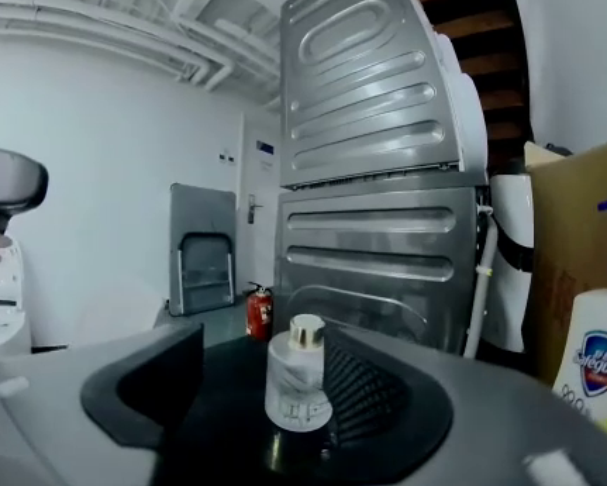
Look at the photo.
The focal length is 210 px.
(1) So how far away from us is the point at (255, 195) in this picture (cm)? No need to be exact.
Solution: 227
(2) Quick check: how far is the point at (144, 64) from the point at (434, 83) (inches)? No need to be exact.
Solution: 87
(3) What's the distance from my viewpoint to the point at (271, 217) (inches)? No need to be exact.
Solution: 97
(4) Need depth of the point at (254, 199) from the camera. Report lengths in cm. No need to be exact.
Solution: 225
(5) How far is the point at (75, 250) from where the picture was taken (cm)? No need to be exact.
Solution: 96
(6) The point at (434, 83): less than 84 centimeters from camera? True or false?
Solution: true
